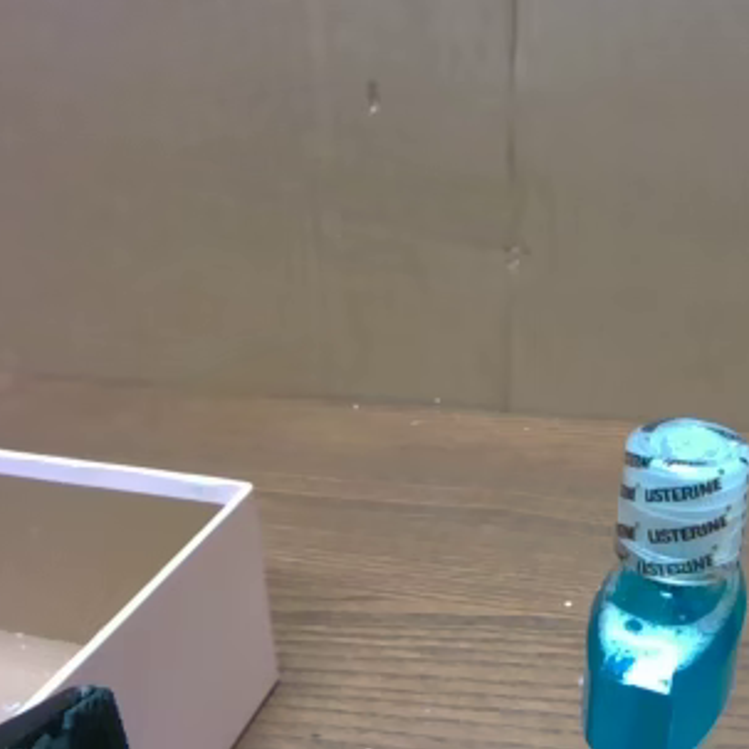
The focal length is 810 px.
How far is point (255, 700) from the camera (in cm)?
34.6
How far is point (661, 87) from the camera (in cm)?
51.9
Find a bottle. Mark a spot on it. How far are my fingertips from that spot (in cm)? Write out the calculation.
Where the fingertips would meet: at (490, 733), depth: about 9.5 cm
Bottle: at (661, 678), depth: about 18.6 cm
Ahead = object depth - fingertip depth = 18.6 - 9.5 = 9.1 cm
Right of the fingertips: about 3.9 cm
Down from the fingertips: about 2.1 cm
Total distance = sqrt(ahead^2 + right^2 + down^2) = sqrt(9.1^2 + 3.9^2 + 2.1^2) = 10.1 cm
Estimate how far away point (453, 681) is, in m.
0.367
